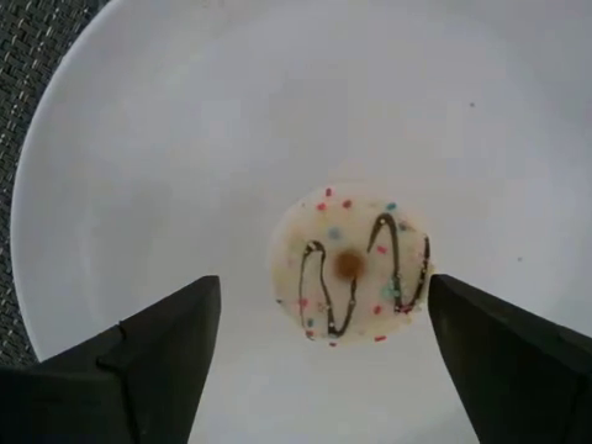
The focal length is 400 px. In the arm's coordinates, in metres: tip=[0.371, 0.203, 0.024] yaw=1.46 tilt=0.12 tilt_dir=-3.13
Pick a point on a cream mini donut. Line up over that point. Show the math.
Cream mini donut: at (350, 262)
Spot straight below the gripper: (328, 295)
Error right in the image ≈ 0.006 m
Error up in the image ≈ 0.010 m
Image right, in the arm's axes = (cos(yaw), sin(yaw)) = (cos(1.46), sin(1.46)) = (0.111, 0.994)
Image up, in the arm's axes = (-sin(yaw), cos(yaw)) = (-0.994, 0.111)
Move = error right × image right + error up × image up = 0.006 × (0.111, 0.994) + 0.010 × (-0.994, 0.111) = (-0.009, 0.007) m
Target = tip + move = (0.371, 0.203) + (-0.009, 0.007) = (0.362, 0.210) m
Distance to move = √((-0.009)² + 0.007²) = 0.011 m
Lined up to begin with (within 0.02 m)? 0.011 < 0.02, so yes
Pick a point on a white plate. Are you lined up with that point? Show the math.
White plate: at (141, 147)
Spot straight below the gripper: (328, 295)
Error right in the image ≈ -0.053 m
Error up in the image ≈ 0.039 m
Image right, in the arm's axes = (cos(yaw), sin(yaw)) = (cos(1.46), sin(1.46)) = (0.111, 0.994)
Image up, in the arm's axes = (-sin(yaw), cos(yaw)) = (-0.994, 0.111)
Move = error right × image right + error up × image up = -0.053 × (0.111, 0.994) + 0.039 × (-0.994, 0.111) = (-0.045, -0.048) m
Target = tip + move = (0.371, 0.203) + (-0.045, -0.048) = (0.326, 0.155) m
Distance to move = √((-0.045)² + (-0.048)²) = 0.066 m
Lined up (within 0.02 m)? 0.066 ≥ 0.02, so no
